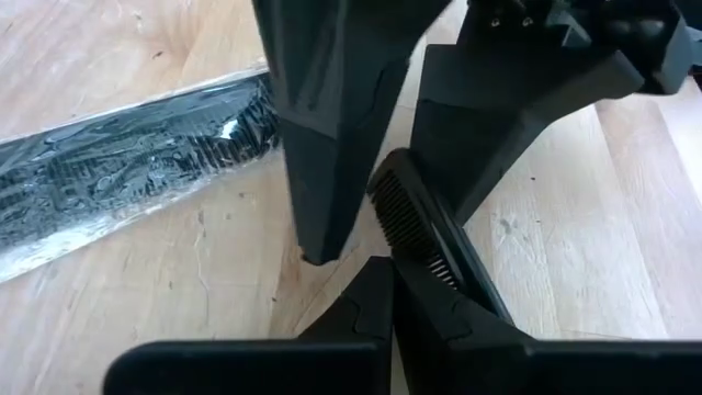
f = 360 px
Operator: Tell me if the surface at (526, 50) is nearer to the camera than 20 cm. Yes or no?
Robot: Yes
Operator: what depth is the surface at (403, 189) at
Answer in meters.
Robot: 0.090 m
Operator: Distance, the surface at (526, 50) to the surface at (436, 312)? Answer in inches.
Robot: 2.7 in
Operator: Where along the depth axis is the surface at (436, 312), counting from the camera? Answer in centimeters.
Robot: 6.8 cm
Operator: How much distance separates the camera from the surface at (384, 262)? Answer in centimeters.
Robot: 9.5 cm
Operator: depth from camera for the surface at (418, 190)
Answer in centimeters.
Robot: 8.8 cm
